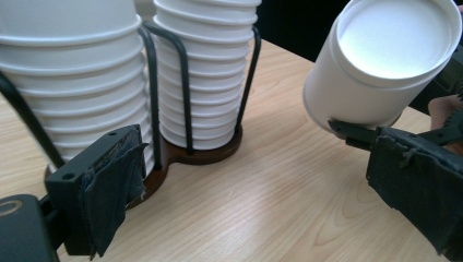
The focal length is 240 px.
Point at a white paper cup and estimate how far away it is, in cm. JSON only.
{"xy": [387, 51], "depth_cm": 15.1}
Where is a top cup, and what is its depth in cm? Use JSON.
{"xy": [48, 23], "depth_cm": 11.2}
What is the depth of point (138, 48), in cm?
15.4
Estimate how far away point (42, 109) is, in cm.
13.3
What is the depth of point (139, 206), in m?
0.204
